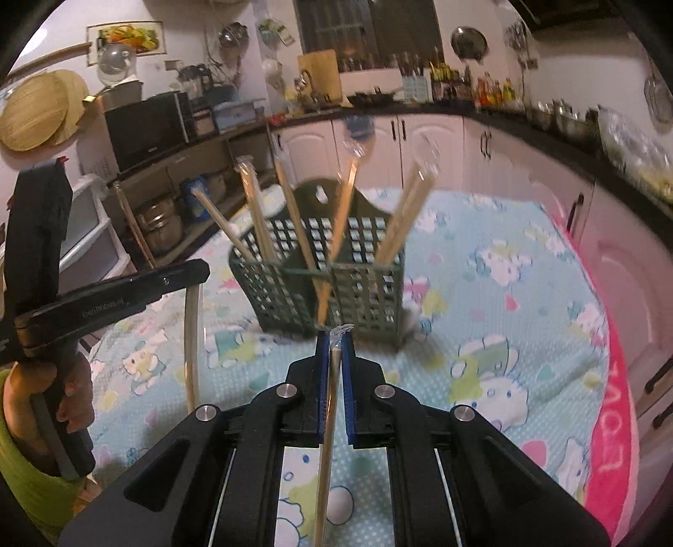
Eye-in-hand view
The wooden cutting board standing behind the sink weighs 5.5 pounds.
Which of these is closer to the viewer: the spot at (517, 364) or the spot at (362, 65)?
the spot at (517, 364)
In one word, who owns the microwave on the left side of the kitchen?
Unknown
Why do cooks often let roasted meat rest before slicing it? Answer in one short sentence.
Resting helps the meat keep more of its juices when it is cut.
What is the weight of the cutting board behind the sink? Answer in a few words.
5.5 pounds
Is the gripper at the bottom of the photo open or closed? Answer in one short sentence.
The gripper is closed around a thin stick.
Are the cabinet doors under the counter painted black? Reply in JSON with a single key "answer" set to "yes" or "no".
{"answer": "no"}
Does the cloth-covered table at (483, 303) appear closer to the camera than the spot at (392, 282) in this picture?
no
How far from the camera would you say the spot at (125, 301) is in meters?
0.097 metres
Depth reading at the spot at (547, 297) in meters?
0.270 metres
